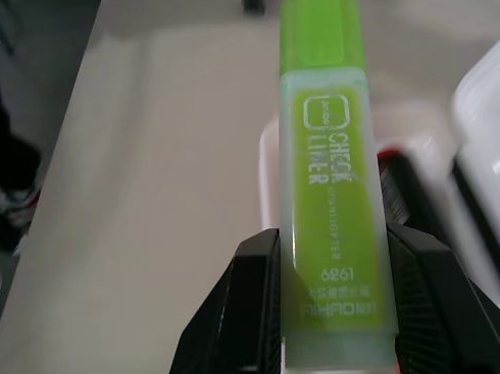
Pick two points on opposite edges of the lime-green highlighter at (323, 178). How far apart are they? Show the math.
Actual span ~ 2.4 cm
Edges: (281, 180), (379, 177)
Apparent span = sqrt((379 - 281)**2 + (180 - 177)**2) = 98 px
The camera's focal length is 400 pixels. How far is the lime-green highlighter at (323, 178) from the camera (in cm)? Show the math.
Distance from the camera = focal length * actual span / apparent span = 400 * 2.4 / 98 = 9.8 cm
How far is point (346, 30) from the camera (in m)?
0.115
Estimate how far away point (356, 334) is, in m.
0.081
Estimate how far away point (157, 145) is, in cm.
23.4
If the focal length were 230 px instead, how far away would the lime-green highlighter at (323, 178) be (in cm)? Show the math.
Distance from the camera = focal length * actual span / apparent span = 230 * 2.4 / 98 = 5.6 cm
